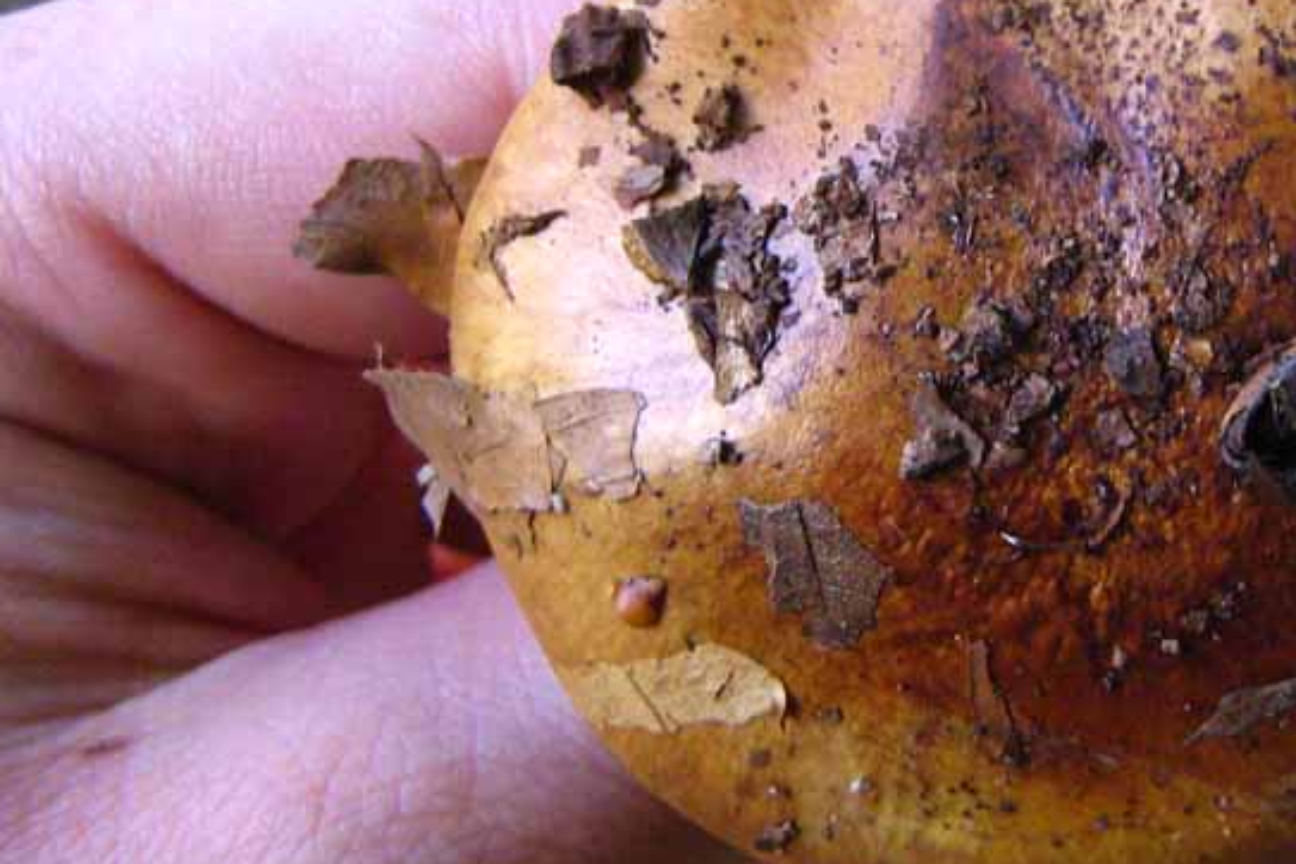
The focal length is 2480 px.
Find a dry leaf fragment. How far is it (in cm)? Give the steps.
Position in the image: (679, 690)
Endpoints: (569, 693), (786, 688)
Span in the image = √((786 - 569)² + (693 - 688)²) = 217 px
Actual span ≈ 1.4 cm
Distance = focal length · actual span / span in the image = 2480 · 1.4 / 217 = 16.0 cm
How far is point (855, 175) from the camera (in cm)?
15.7
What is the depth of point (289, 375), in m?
0.229
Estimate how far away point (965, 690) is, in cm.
15.5
